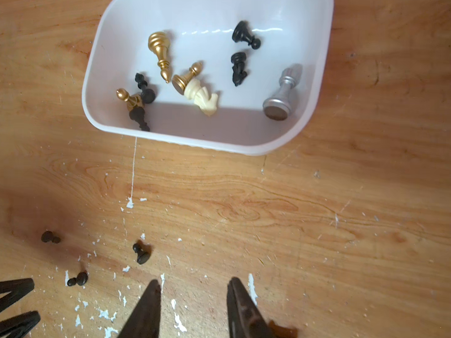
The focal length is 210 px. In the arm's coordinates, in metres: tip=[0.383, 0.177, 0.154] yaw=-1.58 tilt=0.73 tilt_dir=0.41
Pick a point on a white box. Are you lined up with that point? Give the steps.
White box: at (226, 13)
Going straight down, the gripper lands at: (241, 248)
Gap right in the picture: about -0.004 m
Gap up in the picture: about 0.244 m
Picture right, in the arm's axes = (cos(yaw), sin(yaw)) = (cos(-1.58), sin(-1.58)) = (-0.009, -1.000)
Picture up, in the arm's axes = (-sin(yaw), cos(yaw)) = (1.000, -0.009)
Move = gap right * picture right + gap up * picture up = -0.004 * (-0.009, -1.000) + 0.244 * (1.000, -0.009) = (0.244, 0.002) m
New position = tip + move = (0.383, 0.177) + (0.244, 0.002) = (0.627, 0.179) m
Distance to move = sqrt(0.244^2 + 0.002^2) = 0.244 m
Lined up (within 0.02 m)? 0.244 >= 0.02, so no
